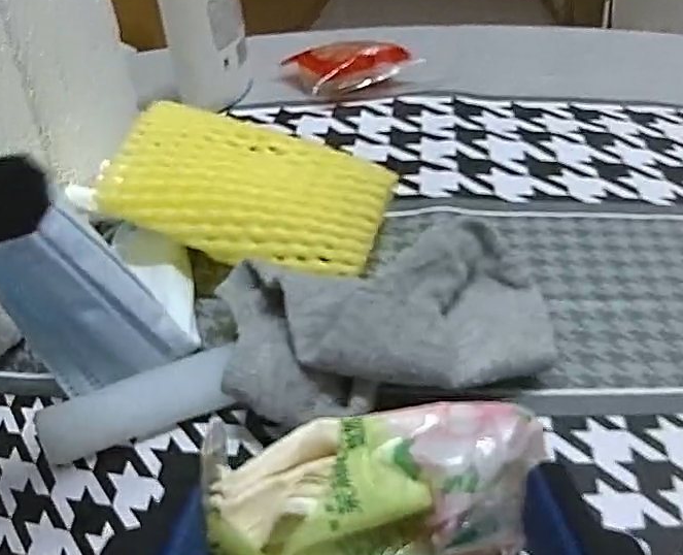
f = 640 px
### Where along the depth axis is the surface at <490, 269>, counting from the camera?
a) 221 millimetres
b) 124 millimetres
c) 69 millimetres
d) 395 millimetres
a

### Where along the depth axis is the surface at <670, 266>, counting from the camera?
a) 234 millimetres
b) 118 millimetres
a

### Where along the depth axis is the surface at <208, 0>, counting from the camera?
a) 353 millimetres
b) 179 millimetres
a

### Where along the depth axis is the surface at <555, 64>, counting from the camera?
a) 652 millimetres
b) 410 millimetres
b

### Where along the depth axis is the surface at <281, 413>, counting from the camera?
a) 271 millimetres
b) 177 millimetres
b

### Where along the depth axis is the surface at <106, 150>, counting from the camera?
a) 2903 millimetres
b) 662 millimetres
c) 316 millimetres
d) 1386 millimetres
c

